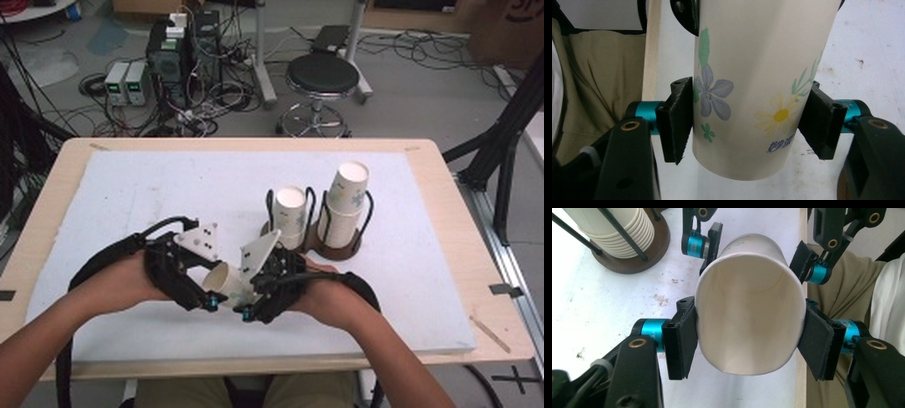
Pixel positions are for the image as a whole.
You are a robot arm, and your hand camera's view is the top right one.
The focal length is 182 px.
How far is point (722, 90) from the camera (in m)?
0.060
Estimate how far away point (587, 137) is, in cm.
24.4
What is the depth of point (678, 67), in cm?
20.1
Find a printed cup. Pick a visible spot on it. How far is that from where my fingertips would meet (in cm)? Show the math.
Where the fingertips would meet: at (742, 110), depth ≈ 11.2 cm
Printed cup: at (755, 83), depth ≈ 5.6 cm
Ahead = object depth − fingertip depth = 5.6 − 11.2 = -5.6 cm
Right of the fingertips ≈ 0.0 cm
Down from the fingertips ≈ -1.2 cm
Distance = √(ahead² + right² + down²) = √((-5.6)² + 0.0² + (-1.2)²) = 5.7 cm
